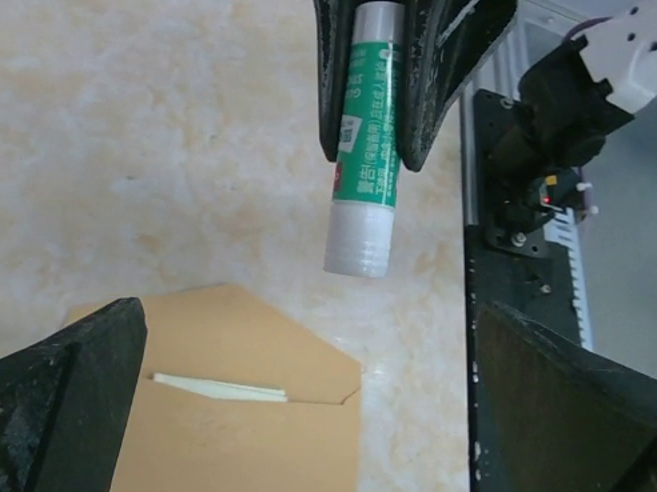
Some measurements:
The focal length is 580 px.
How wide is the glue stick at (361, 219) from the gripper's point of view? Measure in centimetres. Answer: 1.7 cm.
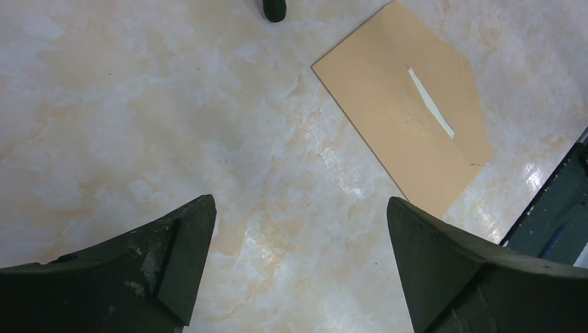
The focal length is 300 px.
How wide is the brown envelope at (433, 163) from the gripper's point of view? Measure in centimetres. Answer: 21.9 cm.
